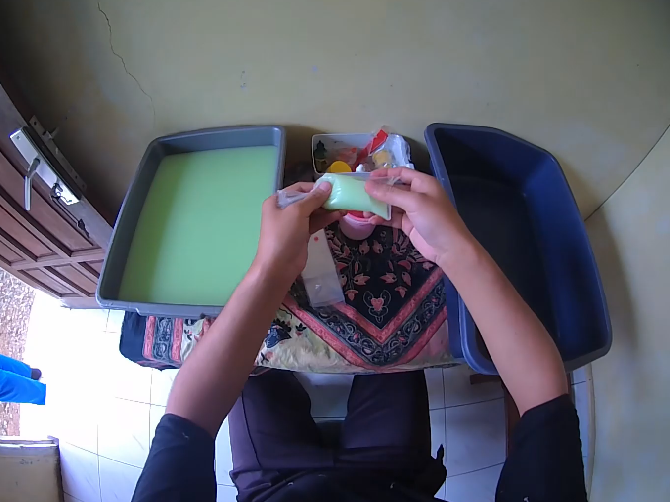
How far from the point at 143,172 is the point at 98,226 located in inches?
10.24

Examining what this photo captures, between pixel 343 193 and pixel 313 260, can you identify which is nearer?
pixel 343 193

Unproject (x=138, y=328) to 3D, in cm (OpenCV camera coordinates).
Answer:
(-37.0, 14.0, 47.2)

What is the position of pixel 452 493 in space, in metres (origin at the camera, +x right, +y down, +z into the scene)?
(0.516, 0.980, 0.882)

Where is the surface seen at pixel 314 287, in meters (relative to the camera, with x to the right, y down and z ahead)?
(-0.035, 0.062, 0.518)

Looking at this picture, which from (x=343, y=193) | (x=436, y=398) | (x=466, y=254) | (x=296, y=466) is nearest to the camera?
(x=466, y=254)

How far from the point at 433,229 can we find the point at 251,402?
0.502m

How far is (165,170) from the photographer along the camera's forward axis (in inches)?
21.88

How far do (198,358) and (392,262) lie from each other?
1.290 feet

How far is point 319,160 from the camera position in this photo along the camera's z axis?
63.0cm

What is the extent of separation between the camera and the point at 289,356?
18.87 inches

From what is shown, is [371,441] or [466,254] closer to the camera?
[466,254]

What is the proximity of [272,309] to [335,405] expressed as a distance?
31.82 inches

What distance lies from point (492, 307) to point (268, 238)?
0.254m

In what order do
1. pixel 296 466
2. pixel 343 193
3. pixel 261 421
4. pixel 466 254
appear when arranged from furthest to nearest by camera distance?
pixel 261 421, pixel 296 466, pixel 343 193, pixel 466 254

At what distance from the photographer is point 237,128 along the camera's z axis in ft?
1.828

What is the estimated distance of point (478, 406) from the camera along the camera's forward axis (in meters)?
1.099

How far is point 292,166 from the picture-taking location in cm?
67.0

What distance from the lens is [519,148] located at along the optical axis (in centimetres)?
59.2

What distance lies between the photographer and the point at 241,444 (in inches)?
19.81

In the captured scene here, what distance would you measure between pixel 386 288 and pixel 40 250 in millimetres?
1070

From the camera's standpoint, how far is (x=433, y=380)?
3.649 ft
